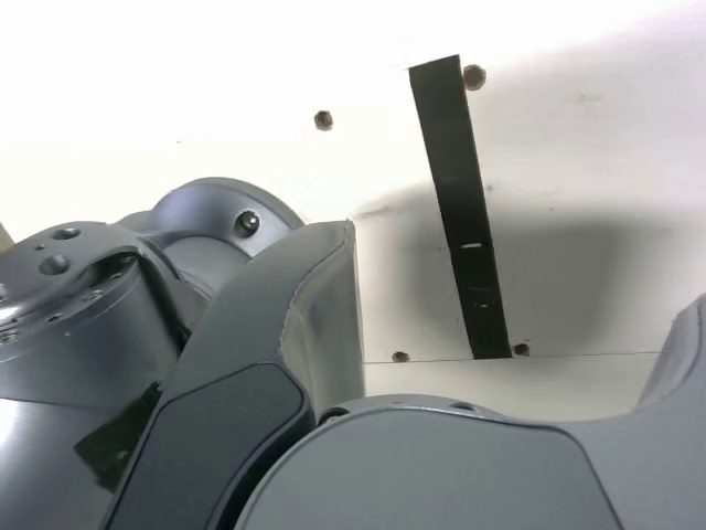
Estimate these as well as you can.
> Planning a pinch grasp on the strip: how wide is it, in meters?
0.020 m
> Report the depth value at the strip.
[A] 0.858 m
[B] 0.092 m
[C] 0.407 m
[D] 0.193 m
D
